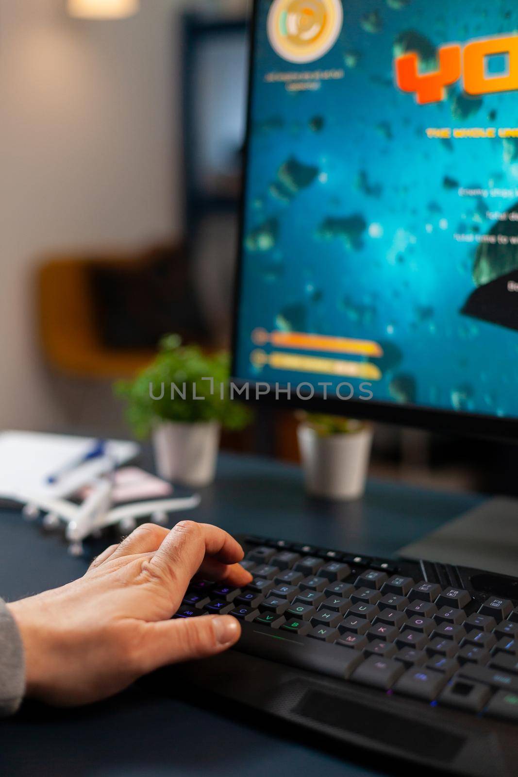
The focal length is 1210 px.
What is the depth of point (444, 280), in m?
1.099
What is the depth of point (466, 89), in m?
1.073
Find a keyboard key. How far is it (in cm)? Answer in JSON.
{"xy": [298, 650], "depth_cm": 87.0}
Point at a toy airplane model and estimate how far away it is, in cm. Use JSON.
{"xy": [100, 513], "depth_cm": 113.0}
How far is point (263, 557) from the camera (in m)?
0.989
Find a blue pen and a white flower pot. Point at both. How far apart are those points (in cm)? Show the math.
Blue pen: pixel (79, 461), depth ≈ 131.0 cm
White flower pot: pixel (335, 462), depth ≈ 125.4 cm
Offset across the image ≈ 27.3 cm
Depth offset = 131.0 - 125.4 = 5.6 cm
Total distance = sqrt(offset across the image^2 + depth offset^2) = sqrt(27.3^2 + 5.6^2) = 27.9 cm
